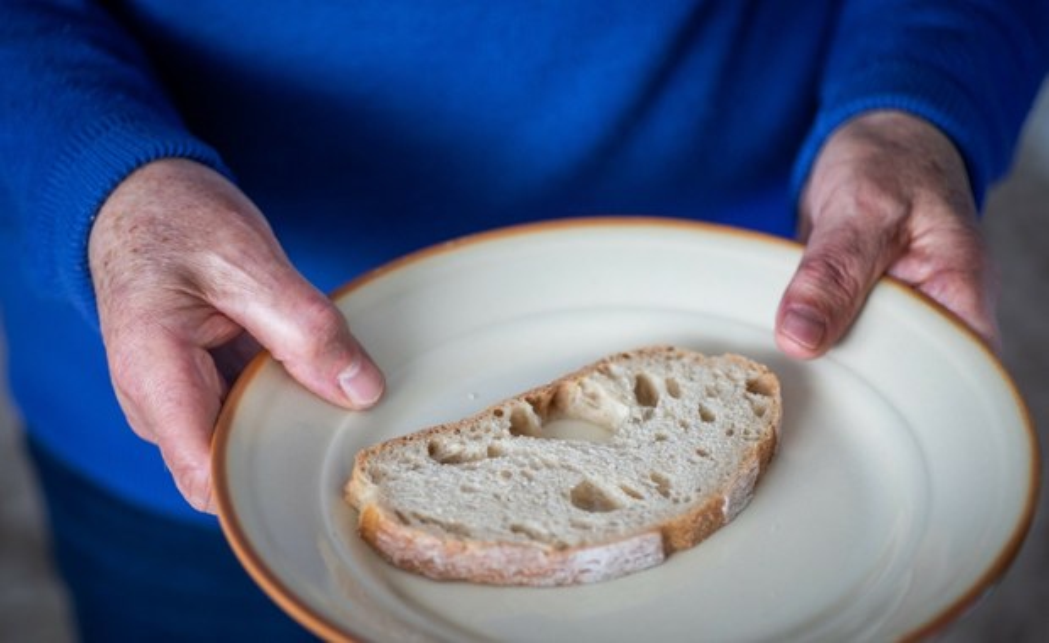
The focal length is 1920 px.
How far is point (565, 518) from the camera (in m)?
0.587
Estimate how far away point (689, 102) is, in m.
0.761
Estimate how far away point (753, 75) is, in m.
0.778
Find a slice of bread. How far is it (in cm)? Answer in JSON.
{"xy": [576, 472], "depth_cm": 60.5}
